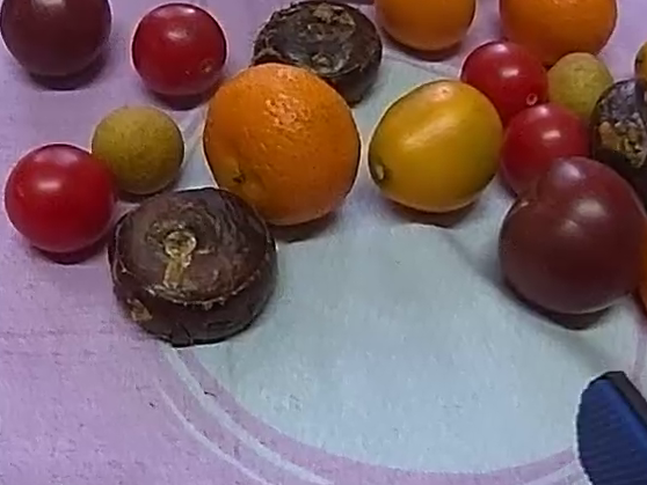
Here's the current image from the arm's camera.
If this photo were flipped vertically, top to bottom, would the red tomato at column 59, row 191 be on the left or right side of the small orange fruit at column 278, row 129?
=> left
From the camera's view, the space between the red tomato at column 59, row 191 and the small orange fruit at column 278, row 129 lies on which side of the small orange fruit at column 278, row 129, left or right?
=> left
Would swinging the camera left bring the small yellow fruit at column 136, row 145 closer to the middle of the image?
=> yes
